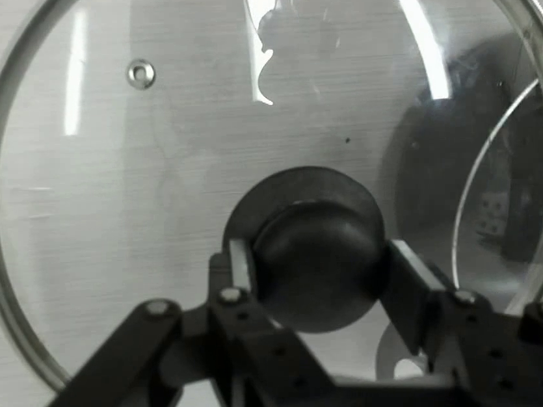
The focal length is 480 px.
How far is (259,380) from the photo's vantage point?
0.295 feet

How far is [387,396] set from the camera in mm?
95

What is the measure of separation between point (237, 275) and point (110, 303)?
10.48 inches

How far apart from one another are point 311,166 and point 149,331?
9.2 cm

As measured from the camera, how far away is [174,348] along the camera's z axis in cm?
10.9

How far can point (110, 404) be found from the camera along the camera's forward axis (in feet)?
0.276

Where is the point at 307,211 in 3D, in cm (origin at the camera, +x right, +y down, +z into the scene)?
(1.1, 0.3, 15.5)

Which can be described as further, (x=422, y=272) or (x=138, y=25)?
(x=138, y=25)

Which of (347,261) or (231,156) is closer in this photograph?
(347,261)

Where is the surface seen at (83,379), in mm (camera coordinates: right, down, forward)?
(-37, 35, 90)

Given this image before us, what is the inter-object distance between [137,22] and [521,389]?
1.013 ft

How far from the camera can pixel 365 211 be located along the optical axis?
164 mm

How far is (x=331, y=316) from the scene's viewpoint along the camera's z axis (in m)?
0.159

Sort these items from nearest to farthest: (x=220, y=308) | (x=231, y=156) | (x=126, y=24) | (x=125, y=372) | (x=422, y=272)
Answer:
(x=125, y=372) < (x=220, y=308) < (x=422, y=272) < (x=126, y=24) < (x=231, y=156)

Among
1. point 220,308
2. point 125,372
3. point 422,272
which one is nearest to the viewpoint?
point 125,372

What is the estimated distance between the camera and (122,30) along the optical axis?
1.046ft

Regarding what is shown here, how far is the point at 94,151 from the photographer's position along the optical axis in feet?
1.112

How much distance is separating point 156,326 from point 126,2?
27.2cm

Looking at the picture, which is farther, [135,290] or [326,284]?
[135,290]

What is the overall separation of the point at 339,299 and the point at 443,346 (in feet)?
0.139

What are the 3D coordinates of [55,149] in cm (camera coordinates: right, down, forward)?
(-15.5, -3.9, 33.2)

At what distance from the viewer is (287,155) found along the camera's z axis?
14.35 inches

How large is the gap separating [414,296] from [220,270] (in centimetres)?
5.8
